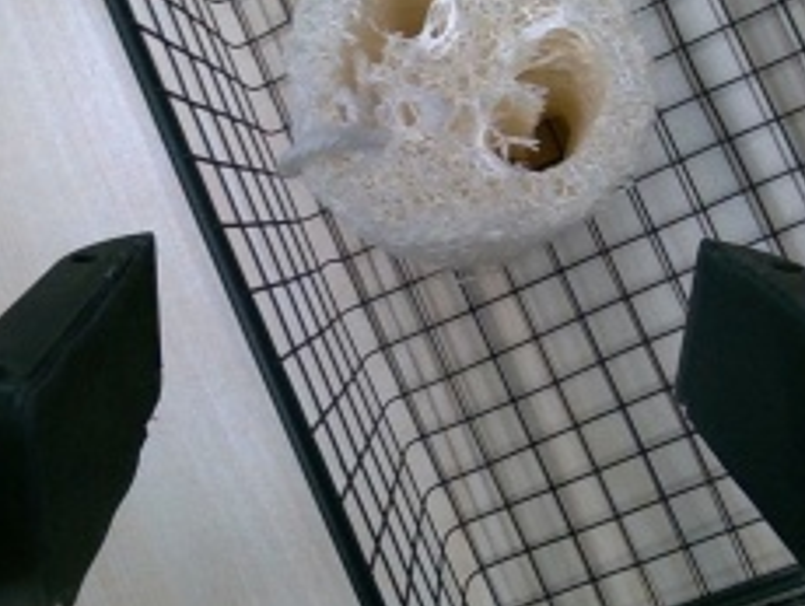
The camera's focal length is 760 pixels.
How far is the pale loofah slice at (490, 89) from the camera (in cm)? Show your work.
True span ≈ 5.9 cm
Edge pixels: (286, 77), (653, 100)
Span in the image = √((653 - 286)² + (100 - 77)²) = 368 px
Distance from the camera = focal length × true span / span in the image = 760 × 5.9 / 368 = 12.2 cm
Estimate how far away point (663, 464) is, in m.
0.196
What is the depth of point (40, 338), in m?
0.072
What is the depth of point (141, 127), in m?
0.217
